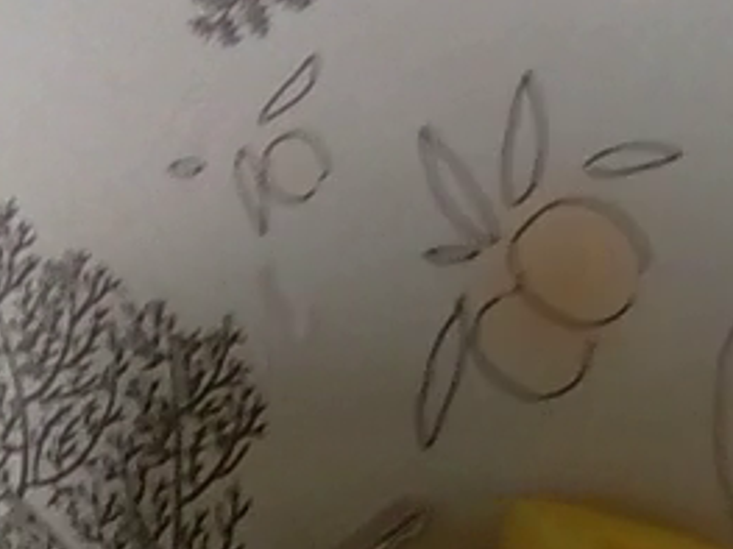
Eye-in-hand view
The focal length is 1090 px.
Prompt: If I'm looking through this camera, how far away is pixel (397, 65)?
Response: 9.0 cm

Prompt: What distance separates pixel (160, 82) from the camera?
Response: 9.4 cm

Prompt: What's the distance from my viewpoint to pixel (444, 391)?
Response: 9.6 cm

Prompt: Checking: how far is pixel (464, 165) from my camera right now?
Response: 9.1 cm

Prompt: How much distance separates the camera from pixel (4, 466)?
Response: 10.6 cm

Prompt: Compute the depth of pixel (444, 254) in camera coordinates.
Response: 9.3 cm

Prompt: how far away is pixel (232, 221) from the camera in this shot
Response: 9.6 cm

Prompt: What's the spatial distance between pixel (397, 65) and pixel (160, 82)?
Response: 2.1 cm

